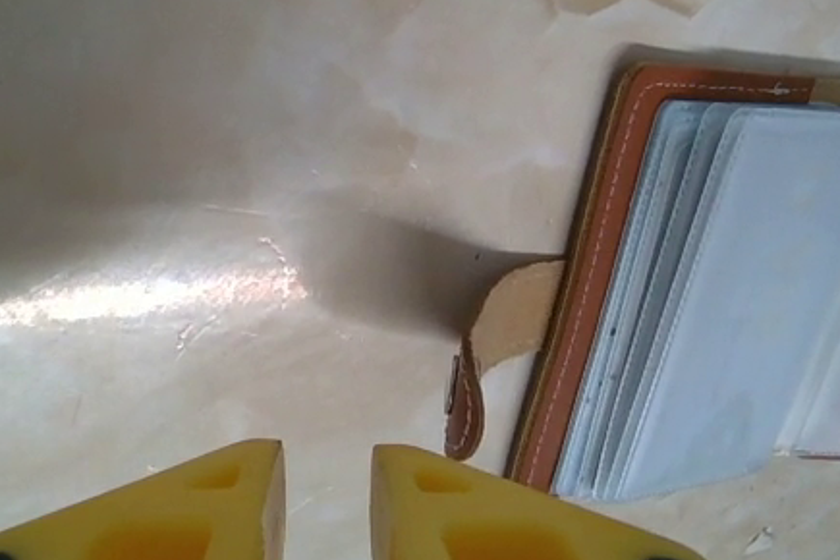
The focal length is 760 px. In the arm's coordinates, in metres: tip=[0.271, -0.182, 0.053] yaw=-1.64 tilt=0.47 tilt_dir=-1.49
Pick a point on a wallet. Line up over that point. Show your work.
Wallet: pixel (746, 306)
Spot straight below the gripper: (218, 321)
Gap right in the image ≈ 0.117 m
Gap up in the image ≈ -0.018 m
Image right, in the arm's axes = (cos(yaw), sin(yaw)) = (cos(-1.64), sin(-1.64)) = (-0.069, -0.998)
Image up, in the arm's axes = (-sin(yaw), cos(yaw)) = (0.998, -0.069)
Move = gap right × image right + gap up × image up = 0.117 × (-0.069, -0.998) + (-0.018) × (0.998, -0.069) = (-0.026, -0.116) m
Target = tip + move = (0.271, -0.182) + (-0.026, -0.116) = (0.245, -0.298) m
Length of the move = √((-0.026)² + (-0.116)²) = 0.119 m
Lined up before moving (within 0.02 m)? 0.119 ≥ 0.02, so no
